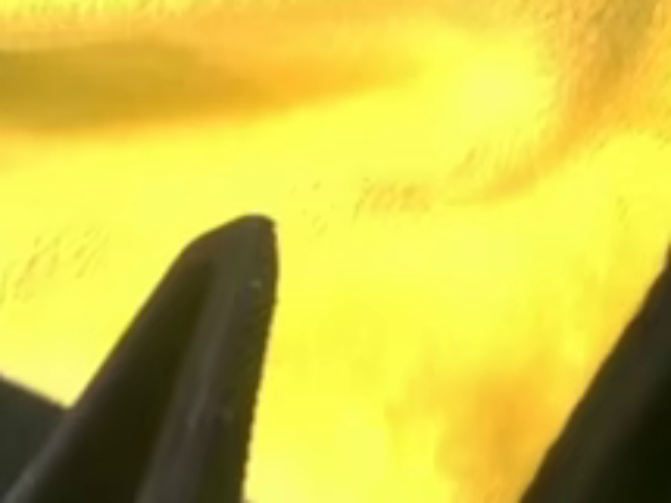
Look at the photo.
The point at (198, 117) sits 19.7 cm from the camera.
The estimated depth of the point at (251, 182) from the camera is 18.9 cm.
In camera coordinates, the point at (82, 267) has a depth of 19.2 cm.
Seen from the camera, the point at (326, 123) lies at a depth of 18.9 cm.
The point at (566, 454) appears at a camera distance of 17.7 cm.
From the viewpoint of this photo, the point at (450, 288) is 18.0 cm away.
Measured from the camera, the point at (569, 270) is 17.7 cm away.
